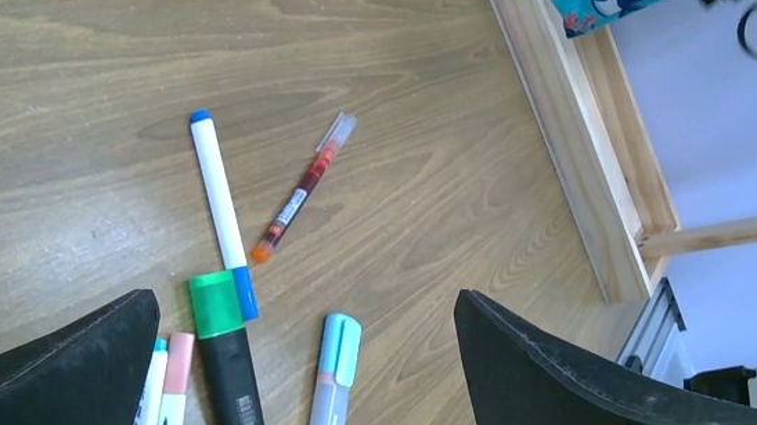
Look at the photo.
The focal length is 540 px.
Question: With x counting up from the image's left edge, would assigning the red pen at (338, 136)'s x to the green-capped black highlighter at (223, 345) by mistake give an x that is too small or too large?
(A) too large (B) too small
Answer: (A) too large

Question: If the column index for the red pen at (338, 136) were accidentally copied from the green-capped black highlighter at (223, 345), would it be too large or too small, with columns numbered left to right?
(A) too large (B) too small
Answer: (B) too small

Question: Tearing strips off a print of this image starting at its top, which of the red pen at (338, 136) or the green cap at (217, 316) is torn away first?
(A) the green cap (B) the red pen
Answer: (B) the red pen

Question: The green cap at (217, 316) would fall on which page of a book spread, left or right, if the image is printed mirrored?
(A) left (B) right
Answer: (B) right

